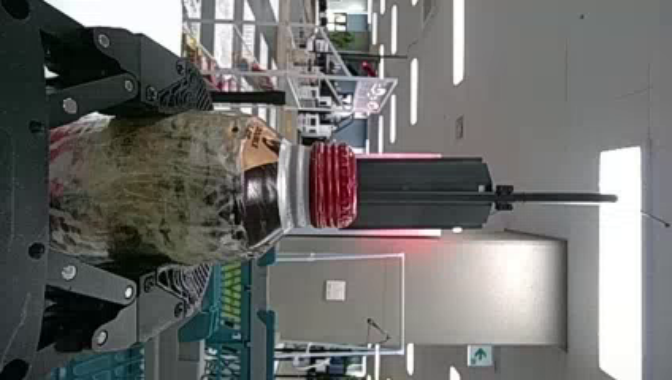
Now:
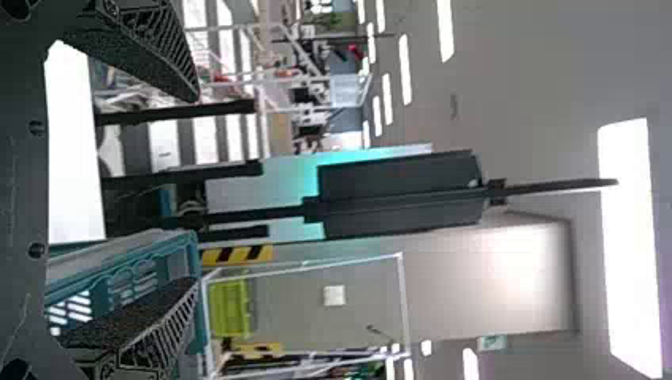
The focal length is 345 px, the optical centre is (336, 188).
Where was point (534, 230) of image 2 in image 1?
[531, 246]
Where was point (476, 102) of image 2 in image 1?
[482, 124]
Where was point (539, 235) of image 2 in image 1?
[535, 251]
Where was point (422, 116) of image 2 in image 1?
[426, 136]
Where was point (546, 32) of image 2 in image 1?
[554, 63]
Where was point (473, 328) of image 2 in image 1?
[467, 335]
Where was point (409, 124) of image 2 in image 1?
[412, 143]
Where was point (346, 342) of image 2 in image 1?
[343, 337]
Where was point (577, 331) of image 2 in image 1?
[565, 347]
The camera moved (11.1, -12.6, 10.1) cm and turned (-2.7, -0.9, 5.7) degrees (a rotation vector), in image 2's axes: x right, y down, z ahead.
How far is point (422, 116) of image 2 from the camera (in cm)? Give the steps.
Match in image 1: (426, 136)
Lens distortion: small
Without the rotation = (426, 136) rotated by (2.7, 0.9, -5.7) degrees = (426, 110)
Disparity in y = 110 - 116 = -6 px, too small to triangulate
Depth ~ 538.3 cm
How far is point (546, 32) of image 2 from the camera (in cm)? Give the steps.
Match in image 1: (554, 63)
Lens distortion: small
Without the rotation = (554, 63) rotated by (2.7, 0.9, -5.7) degrees = (551, 21)
Disparity in y = 21 - 32 = -11 px
Pixels from centre = 21 - 188 = -167 px
Depth = (focal length * move down - pixels from centre * move ahead) / disparity = (345 * (-12.6) - (-167) * 10.1) / (-11) = (-4347 - (-1686.7)) / (-11) = -2660.3 / (-11) = 241.8 cm
